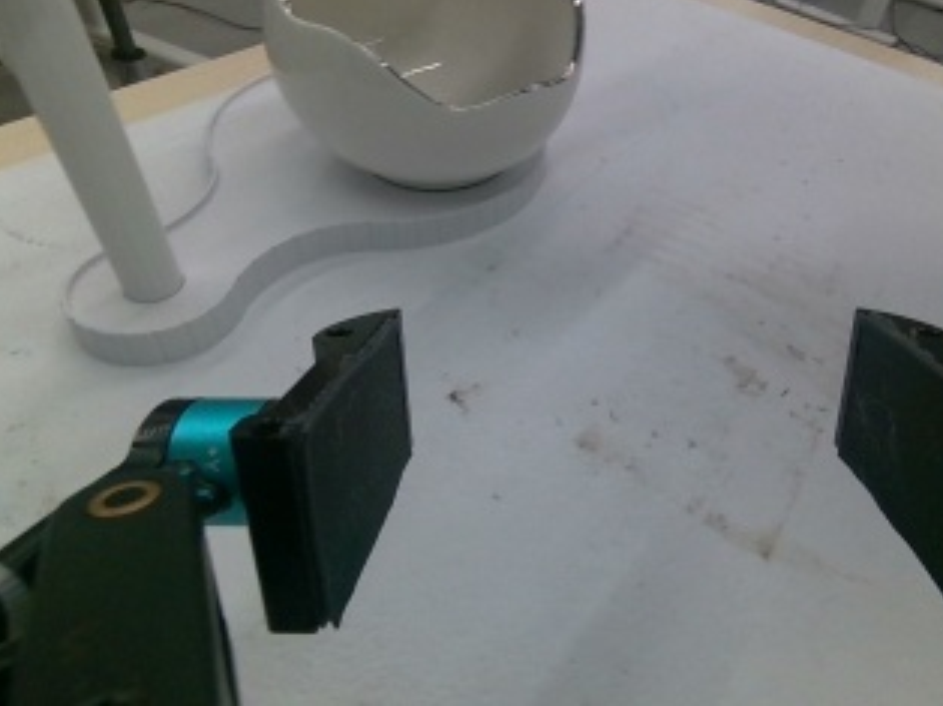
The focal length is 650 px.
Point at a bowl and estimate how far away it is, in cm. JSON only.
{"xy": [427, 70], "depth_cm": 33.6}
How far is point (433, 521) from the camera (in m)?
0.206
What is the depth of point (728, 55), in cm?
50.6
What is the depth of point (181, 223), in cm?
26.9
